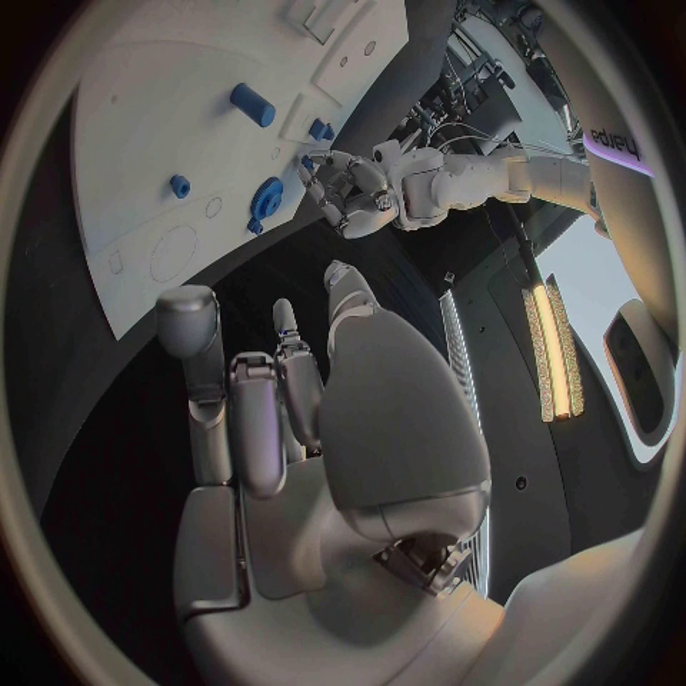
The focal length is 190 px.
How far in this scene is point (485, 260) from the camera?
2.506 metres

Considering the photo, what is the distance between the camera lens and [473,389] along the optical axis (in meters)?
1.848

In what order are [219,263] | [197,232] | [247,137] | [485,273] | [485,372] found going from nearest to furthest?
[247,137]
[197,232]
[219,263]
[485,372]
[485,273]

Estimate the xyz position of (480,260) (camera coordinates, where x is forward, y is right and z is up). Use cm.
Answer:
(260.7, 242.0, 110.5)

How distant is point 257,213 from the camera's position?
253mm

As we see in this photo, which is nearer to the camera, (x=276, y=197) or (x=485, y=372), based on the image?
(x=276, y=197)

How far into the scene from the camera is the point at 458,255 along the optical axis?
2.743 meters

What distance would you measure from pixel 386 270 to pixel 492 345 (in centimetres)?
146.9

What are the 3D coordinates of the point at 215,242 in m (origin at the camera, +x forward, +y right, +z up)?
(0.225, -0.173, 0.113)

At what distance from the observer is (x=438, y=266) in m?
2.951

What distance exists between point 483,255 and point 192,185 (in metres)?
3.673

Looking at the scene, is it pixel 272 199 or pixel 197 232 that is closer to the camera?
pixel 197 232

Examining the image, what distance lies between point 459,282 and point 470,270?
0.869 ft

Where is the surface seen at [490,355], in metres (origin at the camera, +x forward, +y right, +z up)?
(1.819, 1.784, -0.120)

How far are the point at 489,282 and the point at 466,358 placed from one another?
104.9cm

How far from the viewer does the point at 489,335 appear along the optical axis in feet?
6.381

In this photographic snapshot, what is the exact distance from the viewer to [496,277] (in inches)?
84.72

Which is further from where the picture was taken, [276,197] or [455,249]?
[455,249]

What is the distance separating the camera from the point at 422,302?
247.7cm

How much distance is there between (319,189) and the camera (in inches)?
10.32

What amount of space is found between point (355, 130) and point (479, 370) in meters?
2.328

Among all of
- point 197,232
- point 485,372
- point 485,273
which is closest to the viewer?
point 197,232

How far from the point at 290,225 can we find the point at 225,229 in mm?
283
